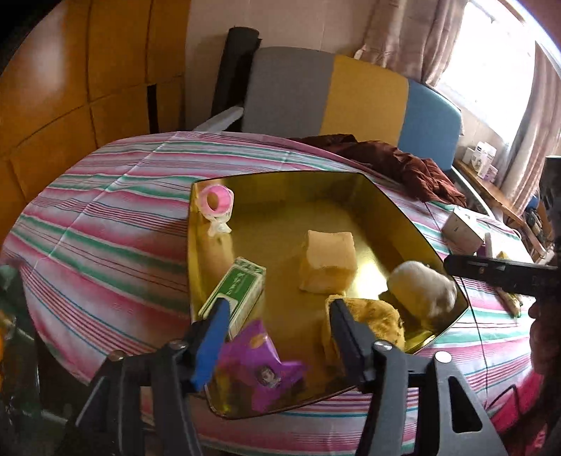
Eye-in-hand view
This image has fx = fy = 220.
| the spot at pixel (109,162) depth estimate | 417mm |
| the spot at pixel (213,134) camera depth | 559mm |
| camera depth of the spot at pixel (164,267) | 227mm |
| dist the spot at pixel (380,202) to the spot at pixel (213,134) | 482mm |
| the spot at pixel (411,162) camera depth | 426mm |
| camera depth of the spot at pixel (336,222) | 324mm |
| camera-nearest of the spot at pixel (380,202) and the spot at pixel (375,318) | the spot at pixel (375,318) |
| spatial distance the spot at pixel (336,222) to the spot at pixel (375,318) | 192mm |
